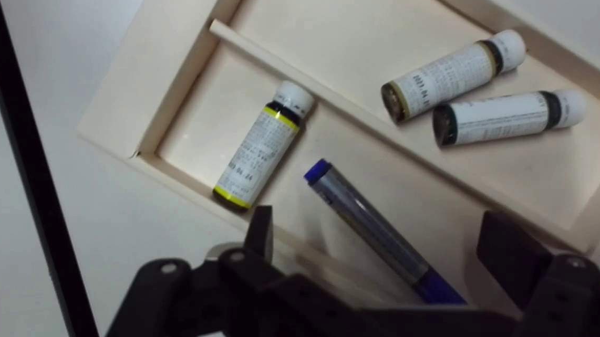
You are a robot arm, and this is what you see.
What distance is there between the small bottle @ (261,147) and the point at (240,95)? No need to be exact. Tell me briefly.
4 cm or so.
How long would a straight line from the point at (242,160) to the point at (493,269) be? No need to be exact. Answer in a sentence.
It comes to 13 cm.
